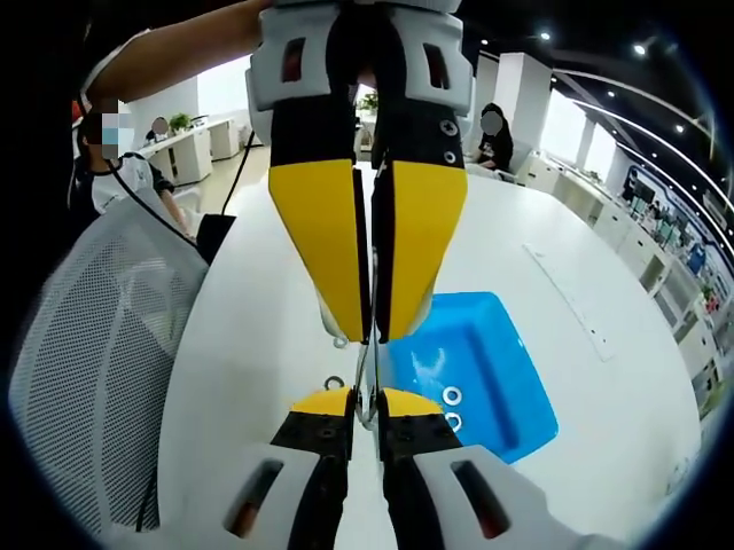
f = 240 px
Operator: Which one is closer to the lens, the spot at pixel (483,261) or the spot at pixel (246,363), in this image?
Robot: The spot at pixel (246,363).
Operator: Depth reading at the spot at pixel (491,439)?
Robot: 16.7 centimeters.
Operator: which one is more distant the spot at pixel (383,339) or the spot at pixel (499,173)
Robot: The spot at pixel (499,173).
Operator: Pick the farther one: the spot at pixel (561,252) or the spot at pixel (302,170).
Robot: The spot at pixel (561,252).
Operator: how far the spot at pixel (491,439) from the spot at pixel (499,173)
Robot: 212.7 centimeters.
